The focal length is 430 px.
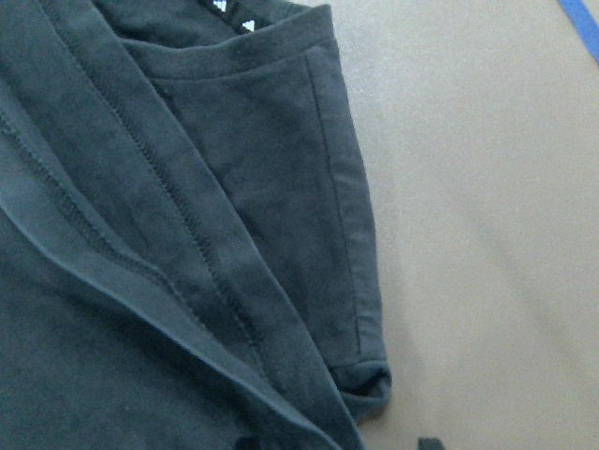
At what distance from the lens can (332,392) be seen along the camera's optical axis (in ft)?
0.509

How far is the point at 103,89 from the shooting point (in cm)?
19.2

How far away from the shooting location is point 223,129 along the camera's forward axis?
0.188 metres

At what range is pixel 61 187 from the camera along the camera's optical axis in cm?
18.1

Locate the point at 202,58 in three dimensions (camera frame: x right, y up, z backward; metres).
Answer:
(-0.043, 0.073, -0.191)

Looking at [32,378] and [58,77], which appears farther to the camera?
[58,77]

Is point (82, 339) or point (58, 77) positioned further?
point (58, 77)

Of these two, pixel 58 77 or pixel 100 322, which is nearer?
pixel 100 322

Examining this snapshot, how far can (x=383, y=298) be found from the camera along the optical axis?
6.72 inches

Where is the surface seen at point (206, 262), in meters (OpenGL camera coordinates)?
(-0.037, -0.016, -0.172)

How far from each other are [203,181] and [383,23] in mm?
109

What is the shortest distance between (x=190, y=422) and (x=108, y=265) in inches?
2.67

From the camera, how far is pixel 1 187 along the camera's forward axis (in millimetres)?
179

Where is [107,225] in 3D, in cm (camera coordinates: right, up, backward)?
(-8.1, -0.1, -18.2)

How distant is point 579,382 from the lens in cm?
15.9

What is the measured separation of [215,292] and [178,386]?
0.037 meters

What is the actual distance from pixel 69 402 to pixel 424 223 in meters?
0.152

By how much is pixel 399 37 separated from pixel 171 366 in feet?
0.557

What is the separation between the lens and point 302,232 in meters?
0.174

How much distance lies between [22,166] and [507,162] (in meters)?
0.205

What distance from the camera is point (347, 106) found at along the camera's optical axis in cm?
18.1
